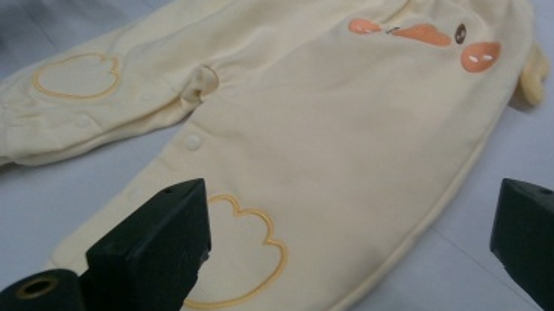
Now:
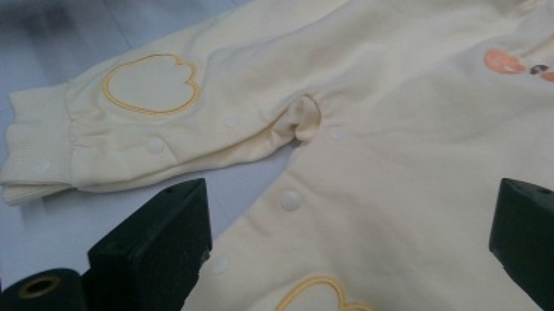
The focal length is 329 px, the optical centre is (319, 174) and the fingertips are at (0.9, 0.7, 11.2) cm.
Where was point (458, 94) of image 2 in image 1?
[329, 53]
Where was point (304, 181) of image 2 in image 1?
[203, 127]
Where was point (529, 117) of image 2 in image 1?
[381, 63]
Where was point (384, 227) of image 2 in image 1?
[270, 154]
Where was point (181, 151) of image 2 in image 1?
[105, 122]
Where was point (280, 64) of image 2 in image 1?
[185, 47]
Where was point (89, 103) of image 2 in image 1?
[20, 94]
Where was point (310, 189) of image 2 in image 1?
[208, 132]
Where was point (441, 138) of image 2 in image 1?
[317, 87]
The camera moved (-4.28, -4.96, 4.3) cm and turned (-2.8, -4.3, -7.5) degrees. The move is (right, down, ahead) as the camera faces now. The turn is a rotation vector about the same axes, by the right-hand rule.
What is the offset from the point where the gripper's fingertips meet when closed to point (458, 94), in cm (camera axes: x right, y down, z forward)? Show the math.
In image 1: (329, 53)
Lens distortion: small
With the camera's turn undone = (329, 53) rotated by (2.8, 4.3, 7.5) degrees = (371, 38)
Disparity in x = 371 − 458 = -87 px
Pixels from centre = 371 − 319 = 52 px
Depth = (focal length × move right − pixels from centre × move ahead) ÷ disparity = (329 × (-4.28) − 52 × 4.3) ÷ (-87) = (-1408.12 − 223.6) ÷ (-87) = -1631.72 ÷ (-87) = 18.8 cm
Right of the camera = (x − centre x) × depth ÷ focal length = (458 − 319) × 18.8 ÷ 329 = 7.9 cm
Down from the camera = (y − centre y) × depth ÷ focal length = (94 − 174) × 18.8 ÷ 329 = -4.6 cm
Offset = (right, down, depth) − fingertips = (7.9, -4.6, 18.8) − (0.9, 0.7, 11.2) = (7.0, -5.3, 7.6) cm
Between the fingers? no
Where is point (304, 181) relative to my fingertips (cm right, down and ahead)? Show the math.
In image 1: (203, 127)
Lens distortion: small
With the camera's turn undone = (203, 127) rotated by (2.8, 4.3, 7.5) degrees = (237, 99)
Disparity in y = 99 − 181 = -82 px
Pixels from centre = 99 − 174 = -75 px
Depth = (focal length × move down − pixels from centre × move ahead) ÷ disparity = (329 × (-4.96) − (-75) × 4.3) ÷ (-82) = (-1631.84 − (-322.5)) ÷ (-82) = -1309.34 ÷ (-82) = 16.0 cm
Right of the camera = (x − centre x) × depth ÷ focal length = (304 − 319) × 16.0 ÷ 329 = -0.7 cm
Down from the camera = (y − centre y) × depth ÷ focal length = (181 − 174) × 16.0 ÷ 329 = 0.3 cm
Offset = (right, down, depth) − fingertips = (-0.7, 0.3, 16.0) − (0.9, 0.7, 11.2) = (-1.6, -0.4, 4.8) cm
Between the fingers? no
